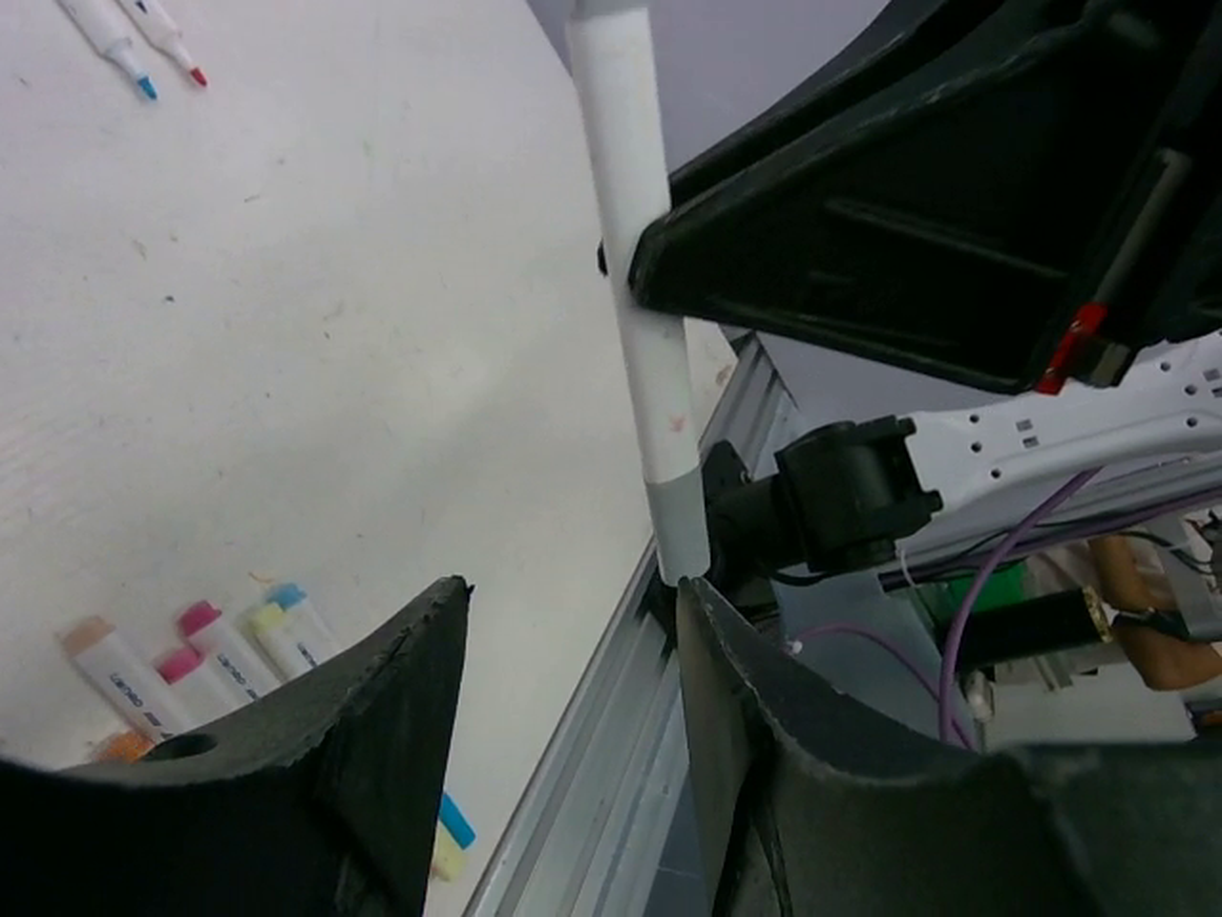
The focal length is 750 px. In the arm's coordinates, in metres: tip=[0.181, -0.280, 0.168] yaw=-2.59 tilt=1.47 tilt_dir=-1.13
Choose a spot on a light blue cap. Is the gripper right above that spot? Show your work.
Light blue cap: pixel (287, 593)
Spot straight below the gripper: (210, 724)
Error right in the image ≈ 0.012 m
Error up in the image ≈ 0.048 m
Image right, in the arm's axes = (cos(yaw), sin(yaw)) = (cos(-2.59), sin(-2.59)) = (-0.852, -0.524)
Image up, in the arm's axes = (-sin(yaw), cos(yaw)) = (0.524, -0.852)
Move = error right × image right + error up × image up = 0.012 × (-0.852, -0.524) + 0.048 × (0.524, -0.852) = (0.015, -0.047) m
Target = tip + move = (0.181, -0.280) + (0.015, -0.047) = (0.196, -0.327) m
Distance to move = √(0.015² + (-0.047)²) = 0.049 m
Lined up (within 0.02 m)? 0.049 ≥ 0.02, so no
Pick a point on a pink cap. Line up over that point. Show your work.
Pink cap: pixel (201, 612)
Spot straight below the gripper: (210, 724)
Error right in the image ≈ -0.015 m
Error up in the image ≈ 0.033 m
Image right, in the arm's axes = (cos(yaw), sin(yaw)) = (cos(-2.59), sin(-2.59)) = (-0.852, -0.524)
Image up, in the arm's axes = (-sin(yaw), cos(yaw)) = (0.524, -0.852)
Move = error right × image right + error up × image up = -0.015 × (-0.852, -0.524) + 0.033 × (0.524, -0.852) = (0.030, -0.020) m
Target = tip + move = (0.181, -0.280) + (0.030, -0.020) = (0.211, -0.300) m
Distance to move = √(0.030² + (-0.020)²) = 0.036 m
Lined up already (within 0.02 m)? 0.036 ≥ 0.02, so no
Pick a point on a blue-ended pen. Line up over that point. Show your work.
Blue-ended pen: pixel (461, 830)
Spot straight below the gripper: (210, 724)
Error right in the image ≈ 0.104 m
Error up in the image ≈ -0.020 m
Image right, in the arm's axes = (cos(yaw), sin(yaw)) = (cos(-2.59), sin(-2.59)) = (-0.852, -0.524)
Image up, in the arm's axes = (-sin(yaw), cos(yaw)) = (0.524, -0.852)
Move = error right × image right + error up × image up = 0.104 × (-0.852, -0.524) + (-0.020) × (0.524, -0.852) = (-0.099, -0.037) m
Target = tip + move = (0.181, -0.280) + (-0.099, -0.037) = (0.082, -0.317) m
Distance to move = √((-0.099)² + (-0.037)²) = 0.106 m
Lined up already (within 0.02 m)? 0.106 ≥ 0.02, so no
